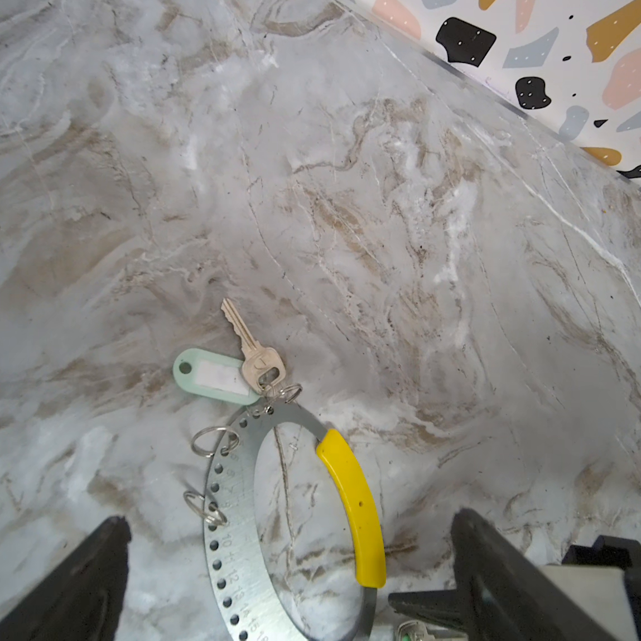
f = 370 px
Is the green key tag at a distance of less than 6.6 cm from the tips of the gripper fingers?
no
